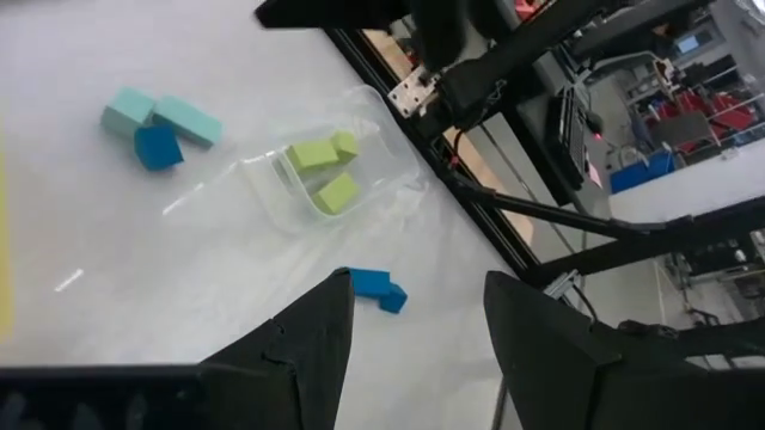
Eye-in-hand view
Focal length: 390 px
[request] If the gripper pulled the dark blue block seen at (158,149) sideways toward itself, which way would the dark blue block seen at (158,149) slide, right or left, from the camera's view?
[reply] right
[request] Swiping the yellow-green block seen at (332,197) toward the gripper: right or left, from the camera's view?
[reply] right
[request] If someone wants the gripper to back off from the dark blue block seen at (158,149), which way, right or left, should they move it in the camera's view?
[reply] right
